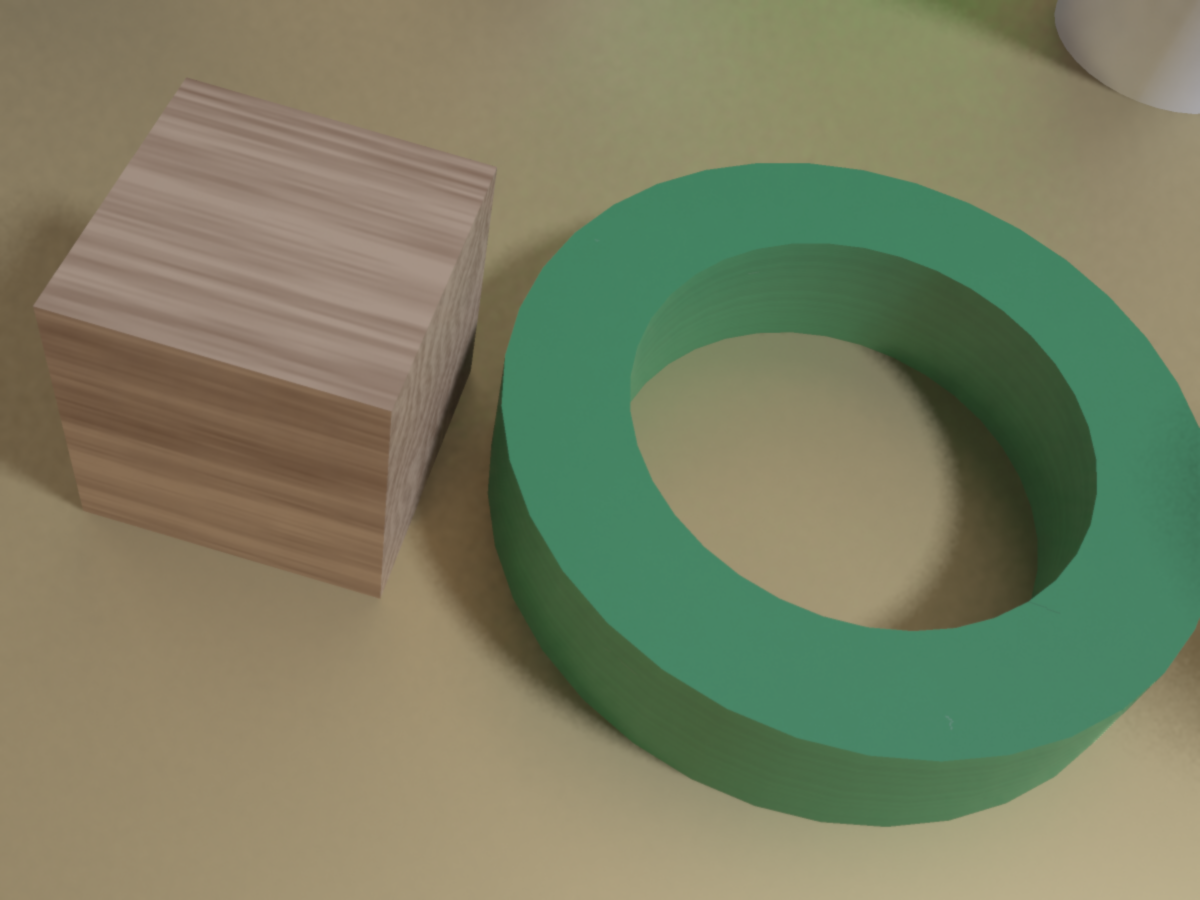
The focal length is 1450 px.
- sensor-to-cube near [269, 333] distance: 19.0 centimeters
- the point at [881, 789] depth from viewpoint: 20.4 centimeters
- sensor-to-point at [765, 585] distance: 23.7 centimeters
